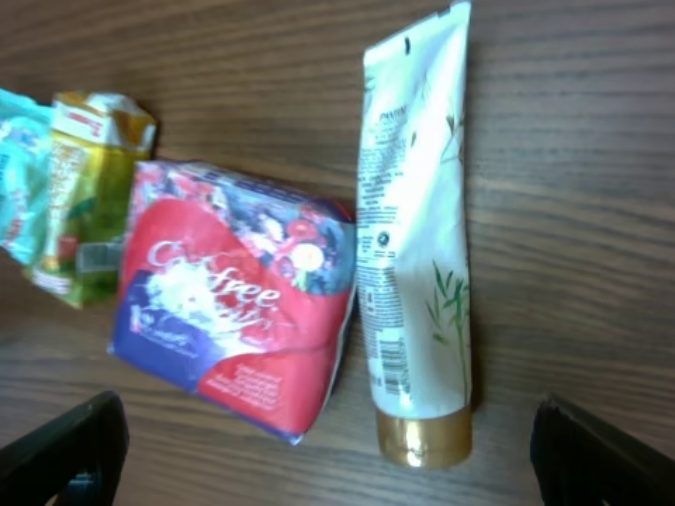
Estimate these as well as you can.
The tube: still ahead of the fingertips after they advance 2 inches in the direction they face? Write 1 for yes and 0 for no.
1

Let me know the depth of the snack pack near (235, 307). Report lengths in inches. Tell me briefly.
Approximately 8.7 inches.

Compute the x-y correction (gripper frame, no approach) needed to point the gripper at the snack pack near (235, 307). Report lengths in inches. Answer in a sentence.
Move 1.8 inches left and 1.8 inches down.

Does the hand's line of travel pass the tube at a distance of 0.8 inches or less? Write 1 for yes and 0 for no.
0

